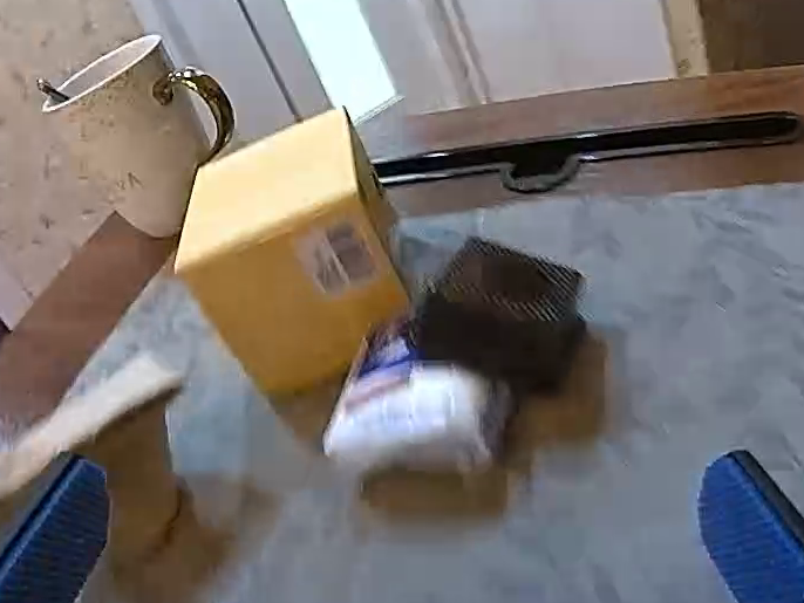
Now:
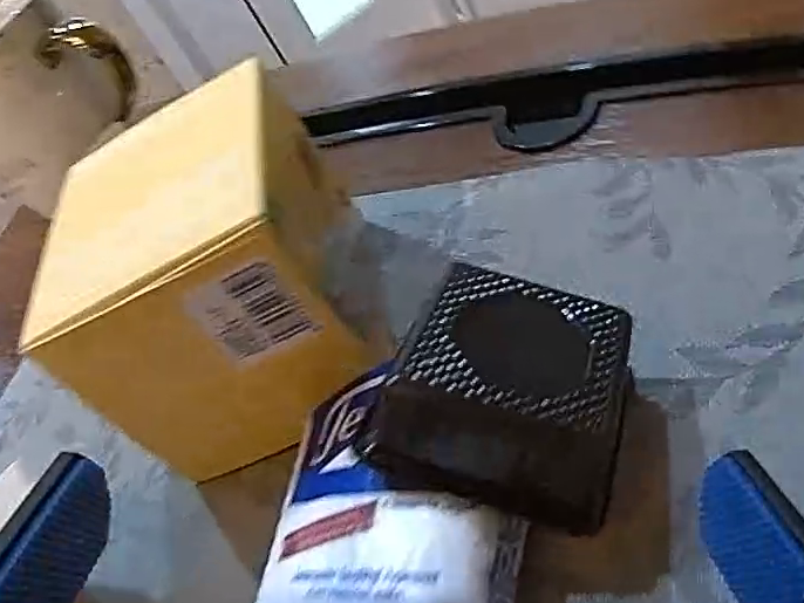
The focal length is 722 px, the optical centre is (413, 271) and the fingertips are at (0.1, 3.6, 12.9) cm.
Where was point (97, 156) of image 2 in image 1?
[221, 162]
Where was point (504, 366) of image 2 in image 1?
[499, 291]
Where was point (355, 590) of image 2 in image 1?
[395, 425]
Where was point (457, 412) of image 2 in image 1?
[467, 315]
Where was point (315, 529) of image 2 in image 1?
[368, 395]
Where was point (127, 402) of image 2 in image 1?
[240, 322]
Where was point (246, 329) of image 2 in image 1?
[334, 269]
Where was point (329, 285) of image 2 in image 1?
[389, 250]
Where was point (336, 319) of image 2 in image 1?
[392, 269]
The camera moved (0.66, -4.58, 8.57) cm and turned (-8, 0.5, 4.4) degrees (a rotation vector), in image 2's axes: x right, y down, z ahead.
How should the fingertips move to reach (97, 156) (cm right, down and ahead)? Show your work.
Match in image 1: (221, 162)
Lens distortion: too large to triangulate
Estimated depth ~ 20.1 cm
Right of the camera ~ -9.5 cm
Down from the camera ~ -3.5 cm
Offset = (right, down, depth) - fingertips = (-9.5, -3.5, 20.1) - (0.1, 3.6, 12.9) = (-9.6, -7.1, 7.2) cm
Would closing now pinch that exact spot? no
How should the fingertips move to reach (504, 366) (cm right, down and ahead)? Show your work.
Match in image 1: (499, 291)
Lens distortion: small
Corrected for the turn = (499, 291) rotated by (8, -0.5, -4.4) degrees = (491, 183)
Disparity in y = 183 - 366 = -183 px
Pixels from centre = 183 - 271 = -88 px
Depth = (focal length * move down - pixels from centre * move ahead) / disparity = (722 * (-4.58) - (-88) * 8.57) / (-183) = (-3306.76 - (-754.16)) / (-183) = -2552.6 / (-183) = 13.9 cm
Right of the camera = (x - centre x) * depth / focal length = (504 - 413) * 13.9 / 722 = 1.8 cm
Down from the camera = (y - centre y) * depth / focal length = (366 - 271) * 13.9 / 722 = 1.8 cm
Offset = (right, down, depth) - fingertips = (1.8, 1.8, 13.9) - (0.1, 3.6, 12.9) = (1.7, -1.8, 1.0) cm
Would closing now pinch that exact spot? maybe
